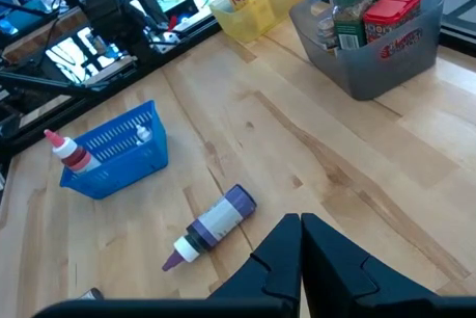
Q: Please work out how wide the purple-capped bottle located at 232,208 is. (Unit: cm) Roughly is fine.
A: About 3 cm
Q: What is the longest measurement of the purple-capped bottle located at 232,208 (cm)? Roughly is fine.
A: About 12 cm
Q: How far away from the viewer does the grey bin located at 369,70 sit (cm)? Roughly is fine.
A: About 40 cm
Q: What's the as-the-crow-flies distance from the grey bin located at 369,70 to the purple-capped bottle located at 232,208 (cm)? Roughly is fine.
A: About 23 cm
